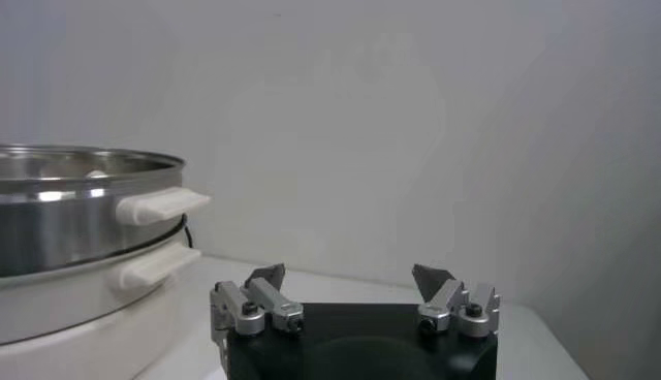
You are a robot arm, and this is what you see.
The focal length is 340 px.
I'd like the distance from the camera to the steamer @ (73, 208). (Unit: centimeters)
Somewhere near 26.9 cm.
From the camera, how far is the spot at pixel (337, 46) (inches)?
About 22.3 in from the camera.
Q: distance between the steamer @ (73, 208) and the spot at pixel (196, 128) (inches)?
approx 15.9 in
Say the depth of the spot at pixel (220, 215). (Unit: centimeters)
It's about 66.6 cm away.
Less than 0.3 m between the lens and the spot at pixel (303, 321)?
Yes.
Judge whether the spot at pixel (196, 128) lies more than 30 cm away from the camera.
Yes.
